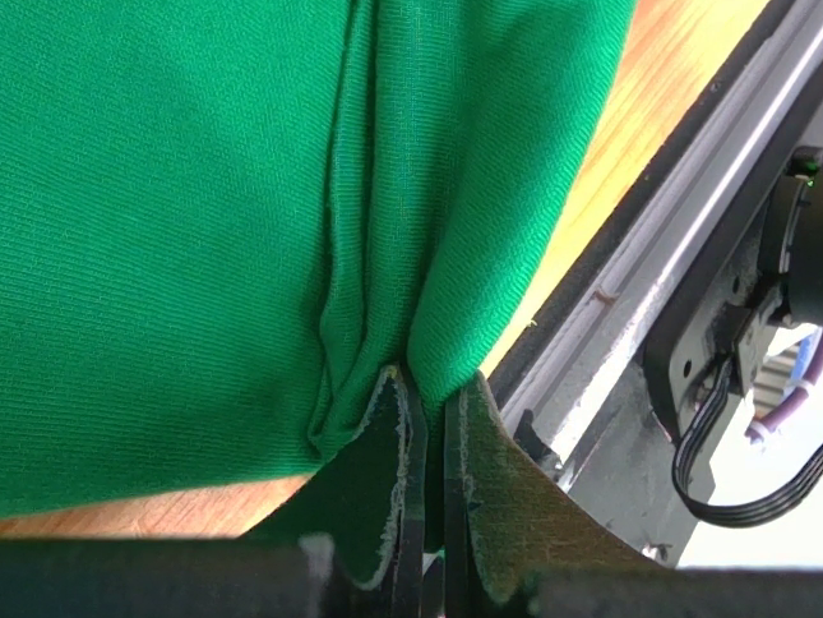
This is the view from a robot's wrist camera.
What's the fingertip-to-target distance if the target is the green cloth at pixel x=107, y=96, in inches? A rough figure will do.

3

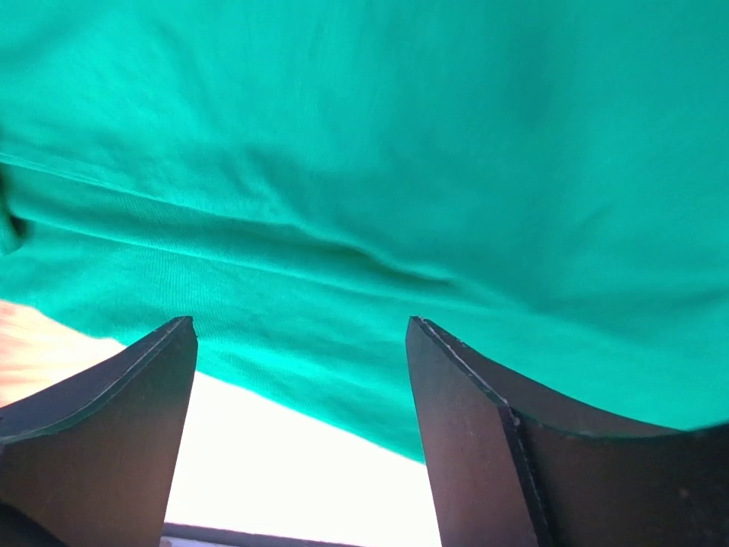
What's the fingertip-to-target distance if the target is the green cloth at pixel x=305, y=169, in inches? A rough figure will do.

3

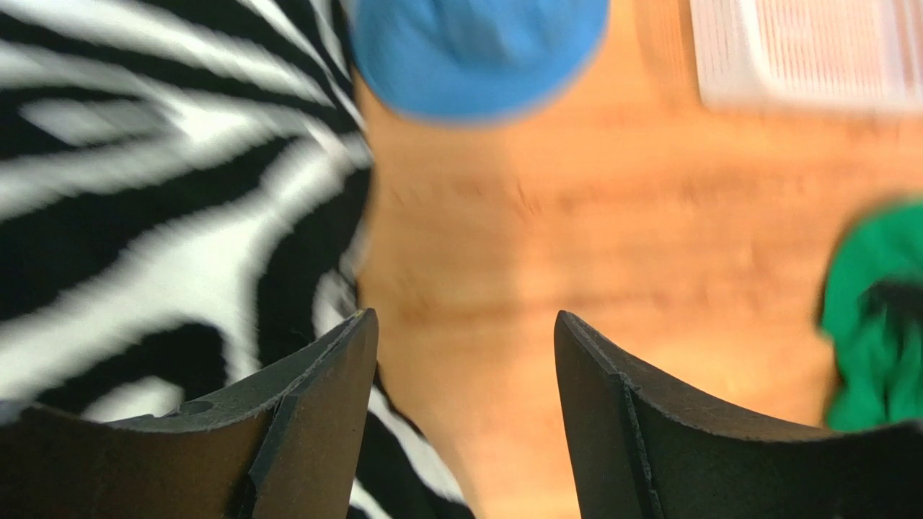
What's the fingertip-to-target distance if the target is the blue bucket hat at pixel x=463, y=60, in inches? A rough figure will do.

12

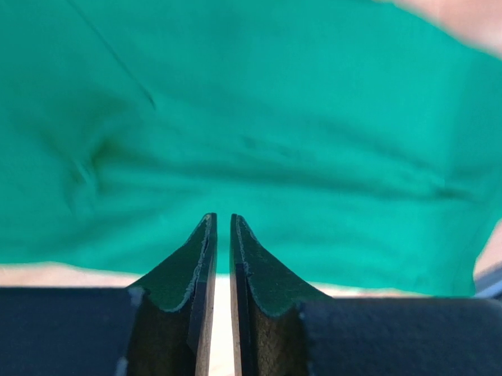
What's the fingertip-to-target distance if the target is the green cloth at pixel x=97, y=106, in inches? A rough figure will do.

4

